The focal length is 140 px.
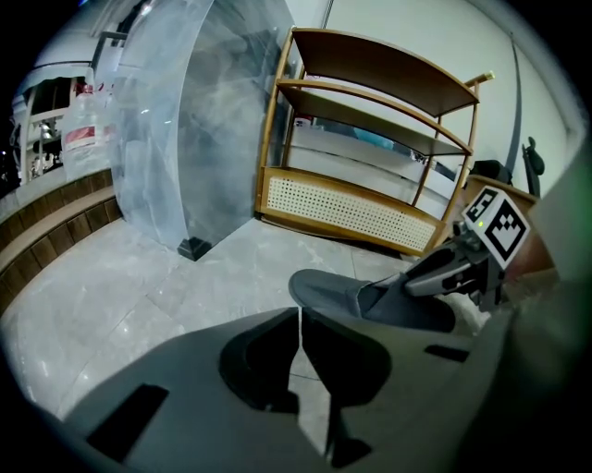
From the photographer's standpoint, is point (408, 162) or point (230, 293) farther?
point (408, 162)

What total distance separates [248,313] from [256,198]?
1.169 ft

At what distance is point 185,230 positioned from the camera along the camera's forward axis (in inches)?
9.37

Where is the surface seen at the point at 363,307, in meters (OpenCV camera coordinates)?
(0.115, 0.123, 0.217)

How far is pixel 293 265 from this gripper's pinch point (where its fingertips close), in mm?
235

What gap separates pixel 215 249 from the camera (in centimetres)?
33.4

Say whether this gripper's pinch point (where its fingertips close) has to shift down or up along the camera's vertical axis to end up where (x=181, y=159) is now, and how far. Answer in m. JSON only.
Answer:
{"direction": "up", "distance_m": 0.185}

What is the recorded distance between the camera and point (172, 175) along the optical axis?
0.600 ft

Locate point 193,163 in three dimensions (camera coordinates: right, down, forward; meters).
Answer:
(-0.190, -0.136, 0.204)

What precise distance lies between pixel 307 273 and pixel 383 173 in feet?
2.000

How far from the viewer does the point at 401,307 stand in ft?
0.556

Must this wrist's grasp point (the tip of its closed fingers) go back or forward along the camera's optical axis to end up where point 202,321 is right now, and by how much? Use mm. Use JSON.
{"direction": "forward", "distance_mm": 71}

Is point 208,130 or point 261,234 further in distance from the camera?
point 261,234

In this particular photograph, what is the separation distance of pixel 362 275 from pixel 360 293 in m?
0.134

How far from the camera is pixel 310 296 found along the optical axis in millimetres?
250

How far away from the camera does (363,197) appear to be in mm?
380

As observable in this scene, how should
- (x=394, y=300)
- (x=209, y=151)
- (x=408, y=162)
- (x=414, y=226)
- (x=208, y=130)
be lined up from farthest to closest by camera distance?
(x=408, y=162) → (x=414, y=226) → (x=209, y=151) → (x=208, y=130) → (x=394, y=300)

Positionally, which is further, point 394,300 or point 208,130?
point 208,130

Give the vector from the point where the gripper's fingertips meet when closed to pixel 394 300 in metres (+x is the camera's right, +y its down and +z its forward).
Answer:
(0.143, 0.046, 0.071)

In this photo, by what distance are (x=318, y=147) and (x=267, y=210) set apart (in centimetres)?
39.9

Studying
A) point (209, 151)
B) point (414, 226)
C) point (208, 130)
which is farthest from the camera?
point (414, 226)

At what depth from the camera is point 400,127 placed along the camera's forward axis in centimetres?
30.5

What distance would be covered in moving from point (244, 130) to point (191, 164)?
7.36 inches

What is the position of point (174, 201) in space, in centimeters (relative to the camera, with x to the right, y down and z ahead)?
(-23.4, -6.7, 21.0)

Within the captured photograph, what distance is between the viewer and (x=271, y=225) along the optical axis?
1.637ft

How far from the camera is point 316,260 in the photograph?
37.4 cm

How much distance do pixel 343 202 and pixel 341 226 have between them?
0.258ft
